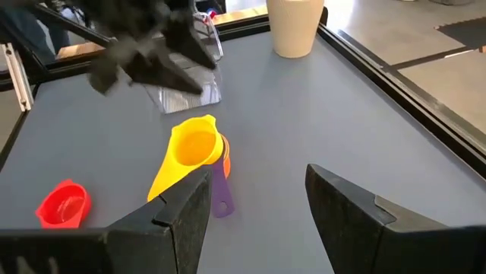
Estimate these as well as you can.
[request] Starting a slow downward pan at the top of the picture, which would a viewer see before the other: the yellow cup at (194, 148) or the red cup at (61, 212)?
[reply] the yellow cup
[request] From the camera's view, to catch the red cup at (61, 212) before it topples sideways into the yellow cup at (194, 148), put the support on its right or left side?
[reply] right
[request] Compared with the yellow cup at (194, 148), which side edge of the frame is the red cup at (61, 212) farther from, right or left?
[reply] right
